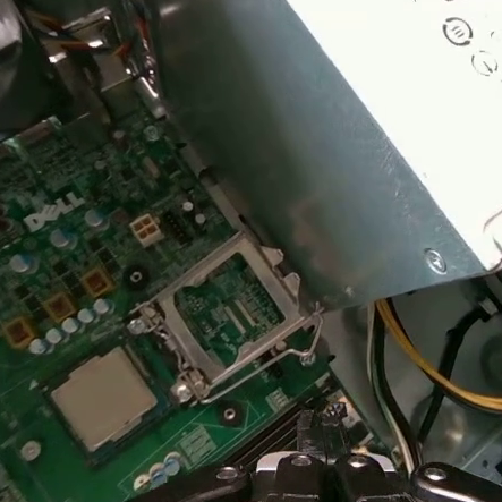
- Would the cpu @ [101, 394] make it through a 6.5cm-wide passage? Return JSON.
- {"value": true}
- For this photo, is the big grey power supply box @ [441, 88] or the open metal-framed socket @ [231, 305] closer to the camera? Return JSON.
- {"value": "big grey power supply box"}
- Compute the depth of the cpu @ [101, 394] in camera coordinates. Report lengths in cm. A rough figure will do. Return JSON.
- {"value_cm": 19}
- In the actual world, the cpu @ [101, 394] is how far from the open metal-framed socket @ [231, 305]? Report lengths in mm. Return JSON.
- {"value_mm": 67}
